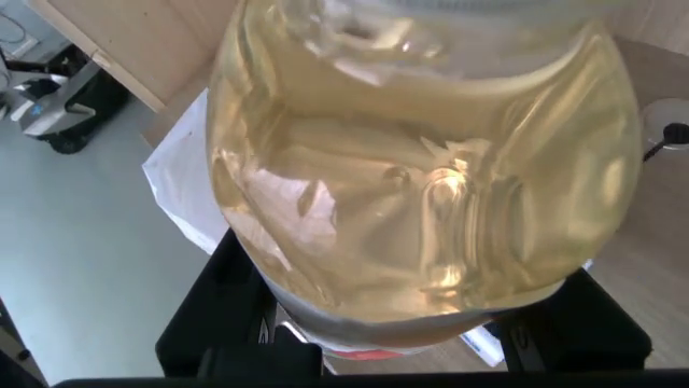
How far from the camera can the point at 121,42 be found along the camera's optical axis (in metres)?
0.52

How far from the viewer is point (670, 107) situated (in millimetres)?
353

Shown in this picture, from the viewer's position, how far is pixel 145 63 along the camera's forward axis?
1.817 ft

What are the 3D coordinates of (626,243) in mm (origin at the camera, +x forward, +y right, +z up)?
(309, 250, -44)

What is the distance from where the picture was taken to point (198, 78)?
0.62 meters

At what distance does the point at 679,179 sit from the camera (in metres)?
0.32

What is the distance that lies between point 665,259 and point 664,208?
49 mm

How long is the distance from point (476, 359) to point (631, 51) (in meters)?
0.38

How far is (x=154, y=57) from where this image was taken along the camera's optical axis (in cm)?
55.7

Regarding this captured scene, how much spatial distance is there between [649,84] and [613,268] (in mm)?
214

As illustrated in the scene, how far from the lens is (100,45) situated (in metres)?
0.51

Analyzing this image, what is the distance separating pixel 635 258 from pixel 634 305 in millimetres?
41

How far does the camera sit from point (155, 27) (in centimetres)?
53.2

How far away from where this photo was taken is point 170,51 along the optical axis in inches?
22.24

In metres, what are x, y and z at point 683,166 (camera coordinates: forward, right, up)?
(0.325, 0.316, 0.025)

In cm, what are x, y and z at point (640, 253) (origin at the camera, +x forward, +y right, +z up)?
(30.2, 25.7, -5.2)
